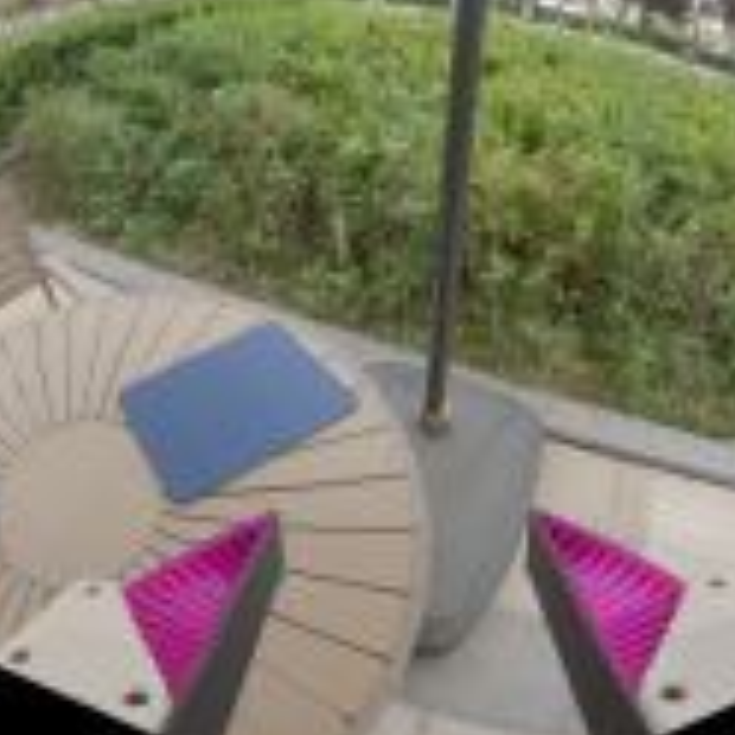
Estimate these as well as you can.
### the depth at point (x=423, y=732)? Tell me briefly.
About 0.93 metres.

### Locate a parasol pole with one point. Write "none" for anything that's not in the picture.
(x=471, y=80)

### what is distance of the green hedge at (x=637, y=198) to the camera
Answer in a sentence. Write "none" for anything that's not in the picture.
It's about 1.40 metres away.

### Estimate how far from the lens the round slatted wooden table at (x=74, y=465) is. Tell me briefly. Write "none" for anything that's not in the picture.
Roughly 0.53 metres.

